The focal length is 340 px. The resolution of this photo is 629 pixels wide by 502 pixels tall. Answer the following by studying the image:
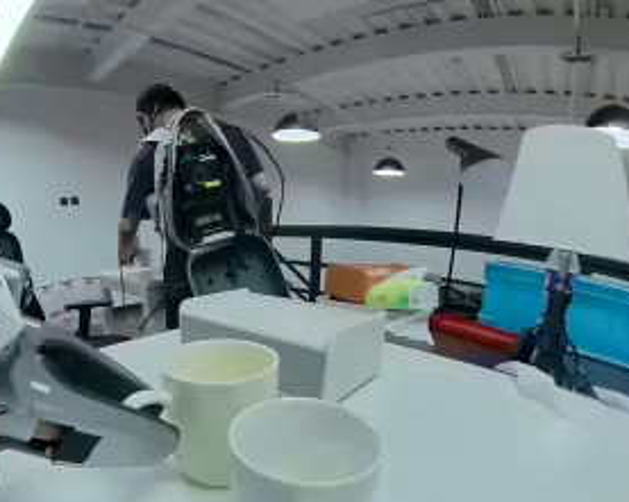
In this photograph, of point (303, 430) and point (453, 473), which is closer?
point (303, 430)

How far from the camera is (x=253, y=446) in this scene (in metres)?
0.168

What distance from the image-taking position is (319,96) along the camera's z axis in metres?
5.151

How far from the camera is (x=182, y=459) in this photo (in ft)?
0.644

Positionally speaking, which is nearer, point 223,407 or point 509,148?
point 223,407

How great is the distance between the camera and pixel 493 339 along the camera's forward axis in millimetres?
661

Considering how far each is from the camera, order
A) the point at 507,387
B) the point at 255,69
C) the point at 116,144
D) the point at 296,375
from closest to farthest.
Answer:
the point at 296,375 < the point at 507,387 < the point at 116,144 < the point at 255,69

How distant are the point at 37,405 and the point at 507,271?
843 millimetres

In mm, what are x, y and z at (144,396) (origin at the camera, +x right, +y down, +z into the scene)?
(-103, 84, 177)

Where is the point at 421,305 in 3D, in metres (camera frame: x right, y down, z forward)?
(0.222, 0.104, 0.719)

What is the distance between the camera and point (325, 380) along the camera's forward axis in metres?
0.322

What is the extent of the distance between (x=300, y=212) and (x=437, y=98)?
255.9cm

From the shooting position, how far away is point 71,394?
4.83 inches

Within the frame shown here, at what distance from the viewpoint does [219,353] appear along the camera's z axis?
0.842 feet

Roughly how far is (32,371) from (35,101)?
4.255 metres

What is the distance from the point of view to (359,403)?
1.172 ft

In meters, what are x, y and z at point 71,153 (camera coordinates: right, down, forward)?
(-2.502, -1.241, 3.280)

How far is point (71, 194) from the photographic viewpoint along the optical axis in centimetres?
326.0

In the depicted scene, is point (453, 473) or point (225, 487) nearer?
point (225, 487)

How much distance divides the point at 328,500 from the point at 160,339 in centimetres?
49.3

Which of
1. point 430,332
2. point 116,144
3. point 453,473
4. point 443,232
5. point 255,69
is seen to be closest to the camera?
point 453,473

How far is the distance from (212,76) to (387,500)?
4.941 metres

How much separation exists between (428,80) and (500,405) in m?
5.059
